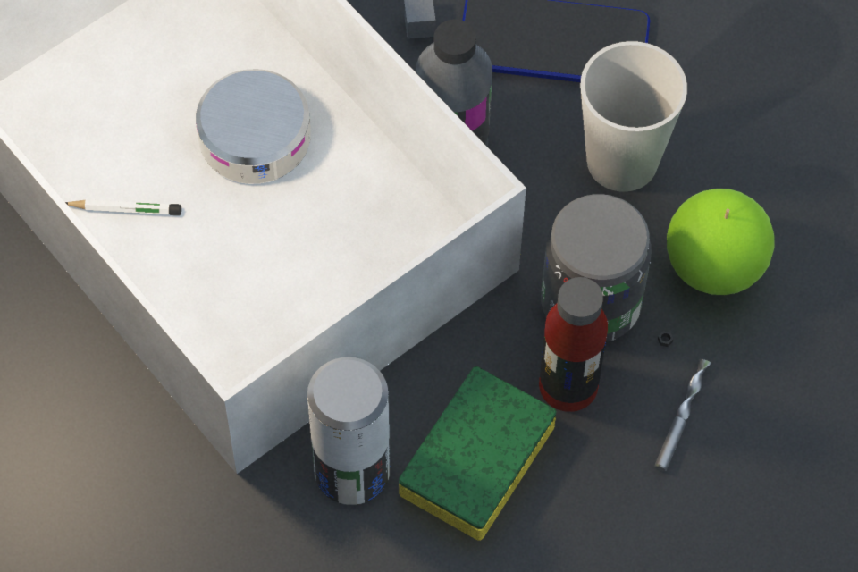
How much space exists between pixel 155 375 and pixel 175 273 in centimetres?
8.5

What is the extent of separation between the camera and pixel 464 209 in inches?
68.22

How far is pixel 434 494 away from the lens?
5.294 ft

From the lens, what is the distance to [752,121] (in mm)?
1790

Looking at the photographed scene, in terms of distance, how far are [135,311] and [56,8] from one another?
296 millimetres

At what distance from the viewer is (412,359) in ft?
5.554

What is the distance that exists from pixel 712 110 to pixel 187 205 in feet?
1.336

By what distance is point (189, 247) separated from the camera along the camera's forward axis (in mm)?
1732

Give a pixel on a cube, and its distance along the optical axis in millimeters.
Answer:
(419,18), 1806 millimeters

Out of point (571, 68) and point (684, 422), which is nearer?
point (684, 422)

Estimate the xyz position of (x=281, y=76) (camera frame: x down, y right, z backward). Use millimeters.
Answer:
(-158, -111, -1763)

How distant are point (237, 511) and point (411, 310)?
0.186 m

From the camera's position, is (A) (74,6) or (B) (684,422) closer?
(B) (684,422)

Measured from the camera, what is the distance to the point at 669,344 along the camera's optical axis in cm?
169.8

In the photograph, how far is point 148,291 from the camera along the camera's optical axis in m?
1.714

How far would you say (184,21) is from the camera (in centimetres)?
182.6

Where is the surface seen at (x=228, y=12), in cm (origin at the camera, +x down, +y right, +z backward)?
(-21.4, -15.7, -183.1)
